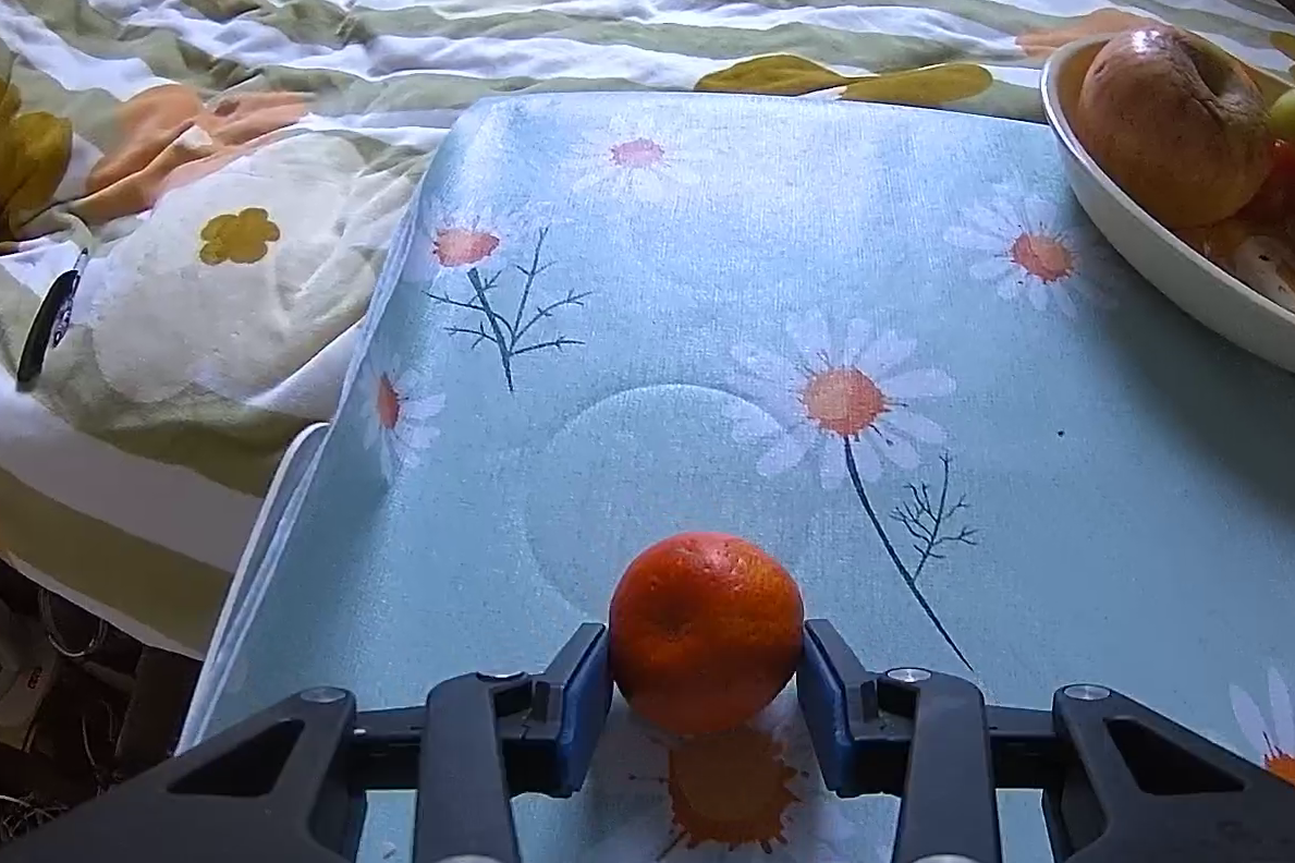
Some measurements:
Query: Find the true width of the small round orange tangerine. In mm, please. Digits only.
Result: 34
